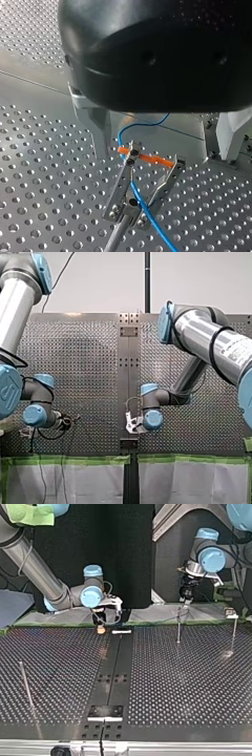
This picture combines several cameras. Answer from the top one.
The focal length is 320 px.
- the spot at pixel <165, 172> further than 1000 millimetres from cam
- No
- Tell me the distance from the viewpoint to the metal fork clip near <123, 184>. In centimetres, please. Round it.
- 19 centimetres from the camera.
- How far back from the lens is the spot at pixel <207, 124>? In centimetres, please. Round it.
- I'd estimate 54 centimetres.
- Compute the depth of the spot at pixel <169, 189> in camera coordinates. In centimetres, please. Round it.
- Roughly 18 centimetres.
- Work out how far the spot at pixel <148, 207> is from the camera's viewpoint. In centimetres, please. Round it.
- Roughly 19 centimetres.
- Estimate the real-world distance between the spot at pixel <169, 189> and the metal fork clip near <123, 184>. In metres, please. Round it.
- approx 0.03 metres
